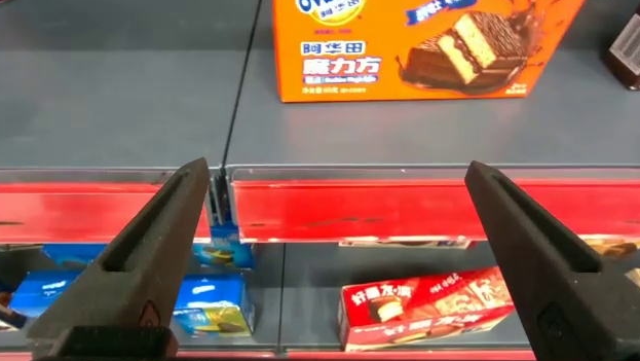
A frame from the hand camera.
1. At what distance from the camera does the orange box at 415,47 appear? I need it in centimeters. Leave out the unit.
20
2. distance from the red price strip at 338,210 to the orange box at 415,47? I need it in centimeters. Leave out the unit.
11
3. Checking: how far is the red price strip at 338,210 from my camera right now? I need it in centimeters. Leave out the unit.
20
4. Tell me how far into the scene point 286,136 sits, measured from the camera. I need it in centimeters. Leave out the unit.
21
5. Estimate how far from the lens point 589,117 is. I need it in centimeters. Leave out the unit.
22
